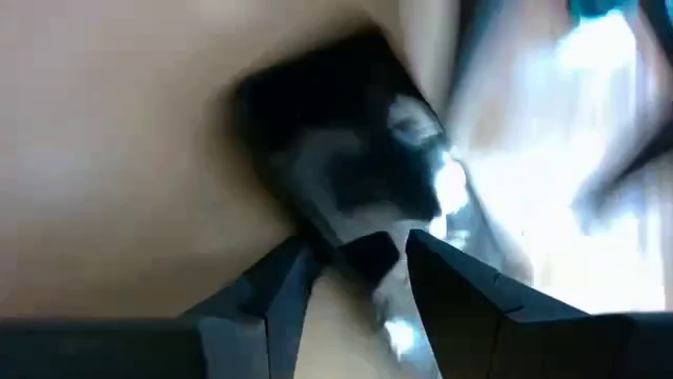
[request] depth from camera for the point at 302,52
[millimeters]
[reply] approx. 121 millimeters
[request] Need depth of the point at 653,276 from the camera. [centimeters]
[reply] approx. 28.5 centimeters
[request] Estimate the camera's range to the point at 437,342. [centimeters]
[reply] approx. 8.5 centimeters
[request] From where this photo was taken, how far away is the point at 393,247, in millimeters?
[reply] approx. 126 millimeters
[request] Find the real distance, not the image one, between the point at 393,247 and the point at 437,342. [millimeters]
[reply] approx. 44 millimeters
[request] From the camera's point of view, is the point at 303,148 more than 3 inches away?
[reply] yep
